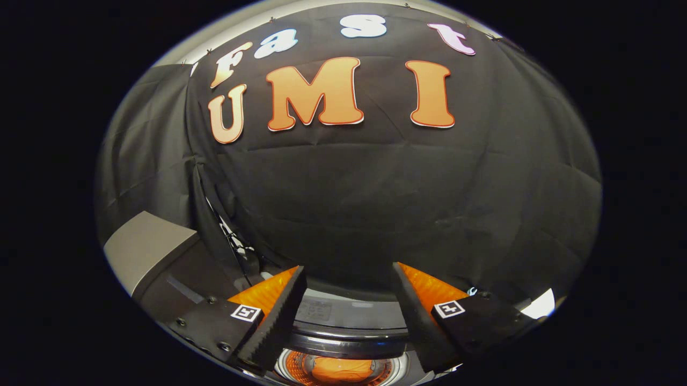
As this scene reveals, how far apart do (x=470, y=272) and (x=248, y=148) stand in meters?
1.343

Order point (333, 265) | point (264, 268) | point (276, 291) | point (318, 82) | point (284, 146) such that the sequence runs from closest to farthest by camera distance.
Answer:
point (276, 291) < point (318, 82) < point (284, 146) < point (333, 265) < point (264, 268)

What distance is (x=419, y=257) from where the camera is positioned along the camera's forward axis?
71.5 centimetres

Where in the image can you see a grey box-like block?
(147,251)

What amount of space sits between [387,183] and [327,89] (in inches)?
17.64

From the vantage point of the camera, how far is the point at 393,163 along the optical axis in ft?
1.857

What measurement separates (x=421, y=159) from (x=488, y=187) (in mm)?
323

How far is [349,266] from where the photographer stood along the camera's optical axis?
0.853m

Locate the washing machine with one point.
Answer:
(349, 316)

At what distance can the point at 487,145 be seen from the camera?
0.453 m

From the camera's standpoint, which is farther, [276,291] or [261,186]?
[261,186]

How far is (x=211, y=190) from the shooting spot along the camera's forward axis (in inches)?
32.06

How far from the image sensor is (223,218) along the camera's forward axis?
2.980ft

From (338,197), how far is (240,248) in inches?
36.30

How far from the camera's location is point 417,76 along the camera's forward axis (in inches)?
16.40

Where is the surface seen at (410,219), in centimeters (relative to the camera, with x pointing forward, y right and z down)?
(64.0, 24.1, 10.3)

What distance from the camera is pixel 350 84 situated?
47.4cm

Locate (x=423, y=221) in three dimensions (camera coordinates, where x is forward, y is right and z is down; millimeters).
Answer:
(633, 298, 115)

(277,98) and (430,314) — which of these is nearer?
(430,314)
